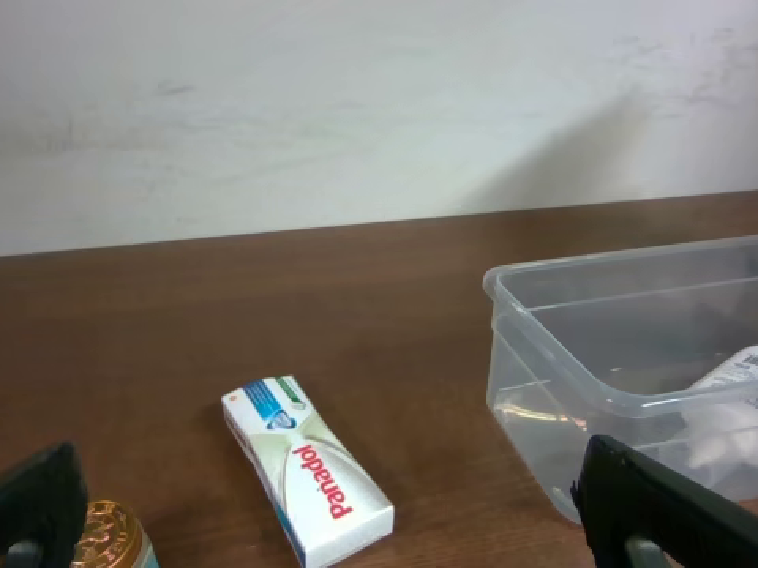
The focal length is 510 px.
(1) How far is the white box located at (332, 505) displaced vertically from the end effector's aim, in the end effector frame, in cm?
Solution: down 14.3
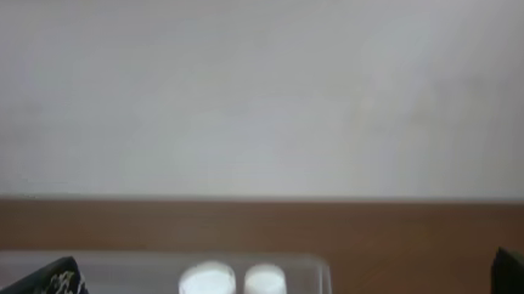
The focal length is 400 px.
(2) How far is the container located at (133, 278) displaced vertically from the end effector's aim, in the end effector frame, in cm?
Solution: down 20.1
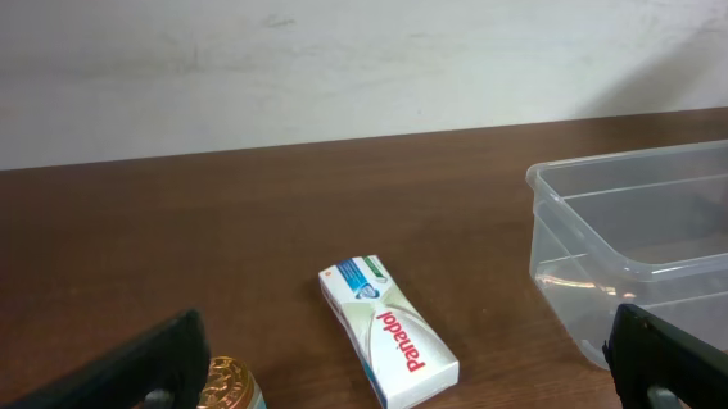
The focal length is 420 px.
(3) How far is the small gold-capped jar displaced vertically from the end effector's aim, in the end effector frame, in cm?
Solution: down 11.7
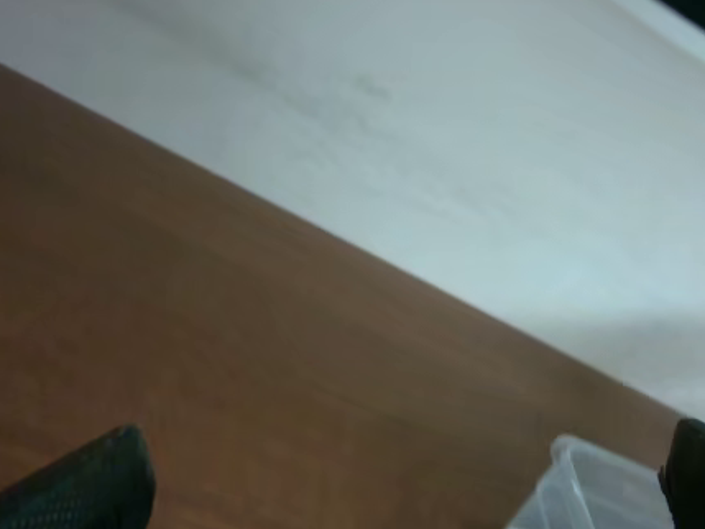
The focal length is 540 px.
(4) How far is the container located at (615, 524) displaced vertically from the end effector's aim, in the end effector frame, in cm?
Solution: down 24.7
